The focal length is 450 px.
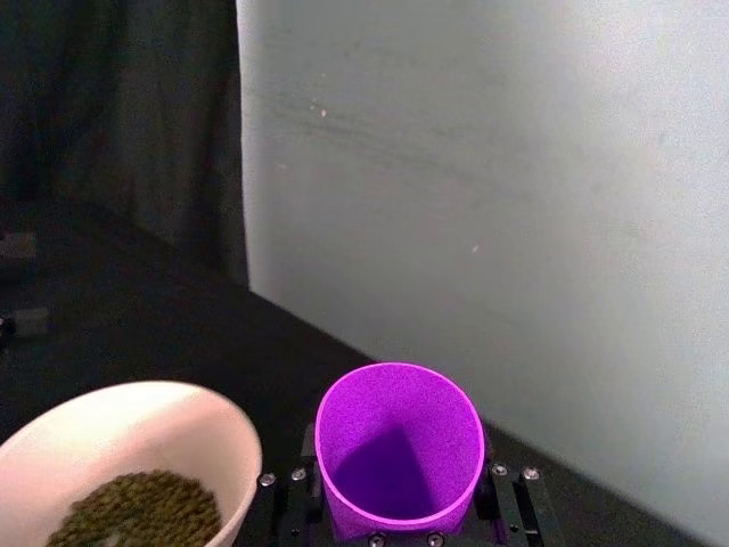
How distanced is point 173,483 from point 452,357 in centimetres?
55.4

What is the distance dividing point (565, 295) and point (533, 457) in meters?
0.318

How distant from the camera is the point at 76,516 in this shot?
0.858 feet

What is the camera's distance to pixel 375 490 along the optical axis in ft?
0.563

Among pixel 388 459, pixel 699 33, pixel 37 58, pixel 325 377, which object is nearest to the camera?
pixel 388 459

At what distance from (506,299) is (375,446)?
1.841 feet

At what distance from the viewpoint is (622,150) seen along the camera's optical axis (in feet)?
1.797

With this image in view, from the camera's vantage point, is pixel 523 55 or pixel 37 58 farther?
pixel 37 58

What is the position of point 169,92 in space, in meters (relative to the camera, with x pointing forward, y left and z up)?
(0.758, 0.331, 0.309)

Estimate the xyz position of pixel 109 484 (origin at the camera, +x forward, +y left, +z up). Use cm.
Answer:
(28.1, 16.0, -13.3)

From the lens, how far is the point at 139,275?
0.559 metres

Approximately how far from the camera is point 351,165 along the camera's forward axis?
78.3 centimetres

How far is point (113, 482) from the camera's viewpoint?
0.282 m

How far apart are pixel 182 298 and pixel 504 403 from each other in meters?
0.529

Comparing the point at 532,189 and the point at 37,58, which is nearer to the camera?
the point at 532,189

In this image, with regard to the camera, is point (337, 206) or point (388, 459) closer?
point (388, 459)

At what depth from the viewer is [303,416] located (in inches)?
15.39

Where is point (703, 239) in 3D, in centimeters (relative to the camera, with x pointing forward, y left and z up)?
(52.7, -40.3, 4.1)

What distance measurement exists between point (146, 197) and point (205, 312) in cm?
43.8

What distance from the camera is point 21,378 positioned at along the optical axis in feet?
1.283

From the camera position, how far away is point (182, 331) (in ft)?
1.544

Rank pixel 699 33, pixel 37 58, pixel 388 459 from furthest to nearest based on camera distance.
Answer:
1. pixel 37 58
2. pixel 699 33
3. pixel 388 459

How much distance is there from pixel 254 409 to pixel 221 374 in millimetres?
55
